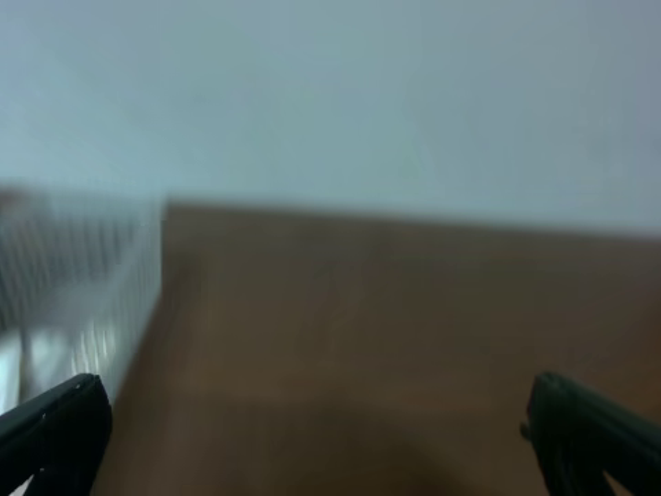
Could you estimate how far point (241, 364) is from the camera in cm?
35.0

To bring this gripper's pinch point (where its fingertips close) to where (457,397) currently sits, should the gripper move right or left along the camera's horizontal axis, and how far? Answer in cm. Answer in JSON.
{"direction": "right", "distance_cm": 10.1}

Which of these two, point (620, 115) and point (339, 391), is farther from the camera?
point (620, 115)

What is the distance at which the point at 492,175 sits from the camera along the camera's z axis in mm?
604

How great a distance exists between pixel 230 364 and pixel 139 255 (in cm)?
11.2

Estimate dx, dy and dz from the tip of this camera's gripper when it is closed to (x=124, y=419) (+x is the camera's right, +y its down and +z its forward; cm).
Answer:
(-13.4, 8.1, 19.8)

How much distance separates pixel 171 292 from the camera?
0.423m

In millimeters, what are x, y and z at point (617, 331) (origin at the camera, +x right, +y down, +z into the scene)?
(276, 80, 441)

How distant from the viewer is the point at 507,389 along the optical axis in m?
0.358

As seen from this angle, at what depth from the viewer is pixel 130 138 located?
57.2cm

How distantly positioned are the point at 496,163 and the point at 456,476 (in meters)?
0.426

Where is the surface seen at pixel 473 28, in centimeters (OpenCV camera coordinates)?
(16.3, -25.2, 51.5)

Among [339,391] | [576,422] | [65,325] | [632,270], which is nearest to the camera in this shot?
[576,422]

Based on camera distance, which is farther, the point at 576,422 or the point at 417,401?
the point at 417,401

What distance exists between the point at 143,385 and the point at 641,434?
32.0 centimetres

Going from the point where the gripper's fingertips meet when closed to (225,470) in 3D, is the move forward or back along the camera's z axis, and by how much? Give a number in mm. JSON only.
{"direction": "forward", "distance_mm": 175}

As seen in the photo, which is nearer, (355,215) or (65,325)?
(65,325)

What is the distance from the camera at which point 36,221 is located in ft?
1.218

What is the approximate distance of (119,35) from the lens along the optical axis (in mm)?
512

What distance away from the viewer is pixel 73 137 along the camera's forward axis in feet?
1.873

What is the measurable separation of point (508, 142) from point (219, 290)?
0.409 meters

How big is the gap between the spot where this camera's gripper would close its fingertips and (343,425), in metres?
0.233

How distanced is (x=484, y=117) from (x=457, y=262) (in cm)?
18.9

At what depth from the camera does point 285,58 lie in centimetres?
52.5

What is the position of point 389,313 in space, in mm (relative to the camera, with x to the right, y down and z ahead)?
(55, 62, 428)

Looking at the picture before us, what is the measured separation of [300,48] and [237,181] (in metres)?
0.188

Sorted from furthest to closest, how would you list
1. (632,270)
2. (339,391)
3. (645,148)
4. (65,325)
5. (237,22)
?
(645,148) → (632,270) → (237,22) → (65,325) → (339,391)
